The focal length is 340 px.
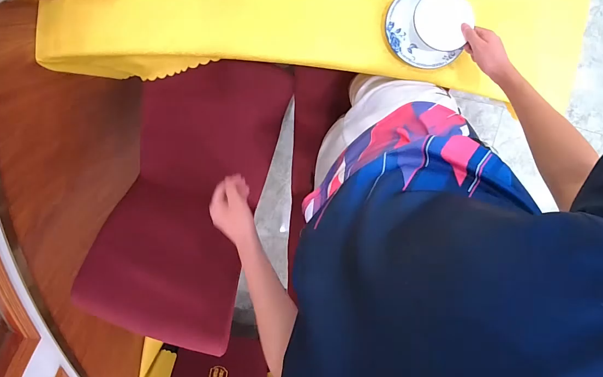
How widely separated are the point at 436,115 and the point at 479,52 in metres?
0.15

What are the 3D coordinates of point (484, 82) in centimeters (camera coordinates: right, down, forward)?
(36.7, -22.1, 58.9)

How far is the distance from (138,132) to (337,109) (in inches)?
26.13

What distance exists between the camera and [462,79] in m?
0.58

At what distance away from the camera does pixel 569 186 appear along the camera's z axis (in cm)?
32.3

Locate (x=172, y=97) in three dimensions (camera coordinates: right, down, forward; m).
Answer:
(-0.394, -0.260, 0.923)

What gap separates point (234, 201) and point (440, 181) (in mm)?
366

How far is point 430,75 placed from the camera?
58.2 centimetres

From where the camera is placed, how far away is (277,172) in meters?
1.53

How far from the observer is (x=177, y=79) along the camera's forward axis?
91.2cm

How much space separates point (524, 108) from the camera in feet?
1.33

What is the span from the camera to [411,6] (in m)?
0.51

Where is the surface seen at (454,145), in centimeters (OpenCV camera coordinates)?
(17.2, -4.9, 35.0)

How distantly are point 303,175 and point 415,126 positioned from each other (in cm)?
54.9

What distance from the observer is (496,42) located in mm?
458

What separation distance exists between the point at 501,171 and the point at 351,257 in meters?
0.20

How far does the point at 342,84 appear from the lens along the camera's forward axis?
0.86m

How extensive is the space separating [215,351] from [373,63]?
2.265 feet
